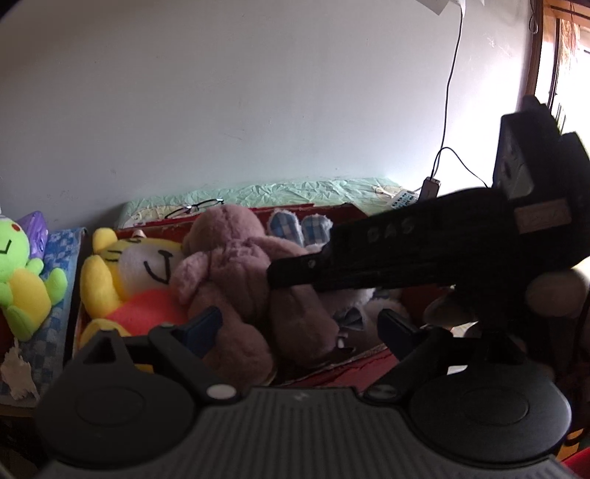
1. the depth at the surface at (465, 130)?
From the lens, the surface at (465, 130) is about 90.5 cm away.
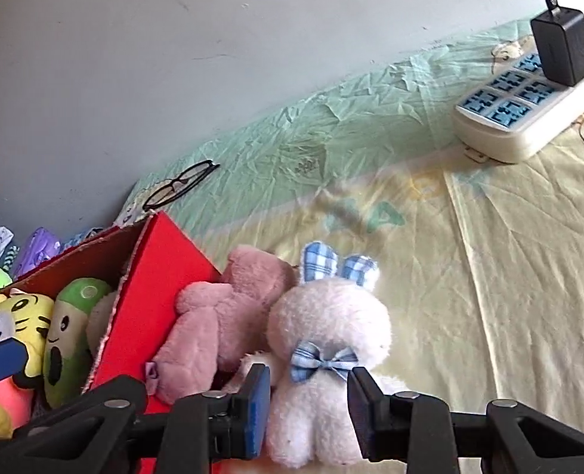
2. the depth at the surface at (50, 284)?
From the lens, the surface at (50, 284) is about 41.0 cm away.
